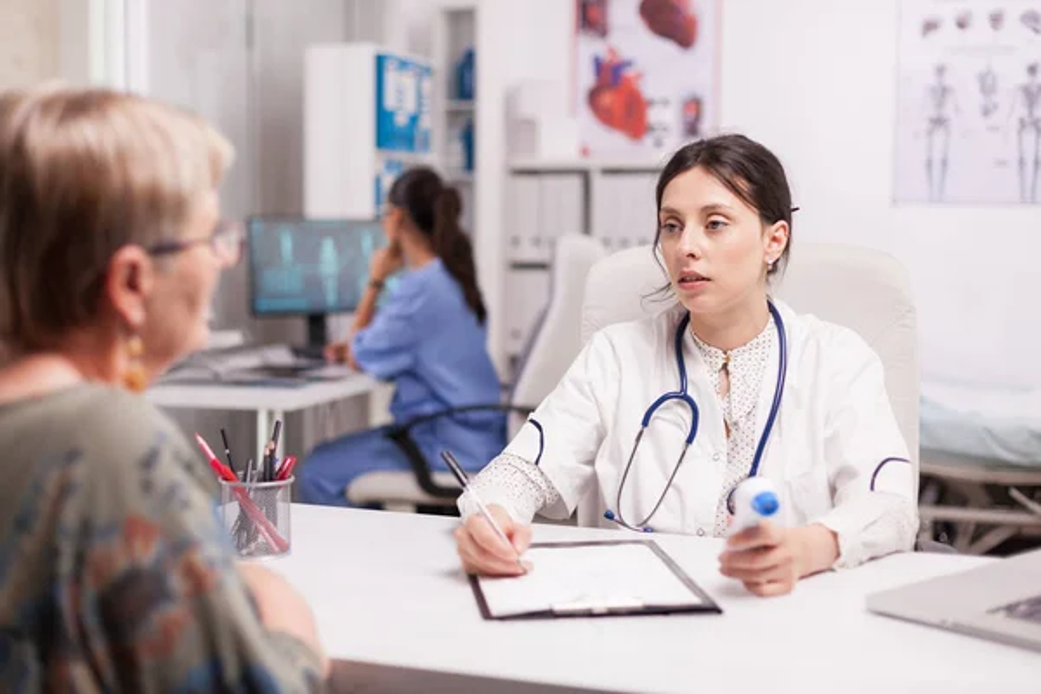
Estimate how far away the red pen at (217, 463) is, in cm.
141.3
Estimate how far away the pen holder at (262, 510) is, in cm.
137.3
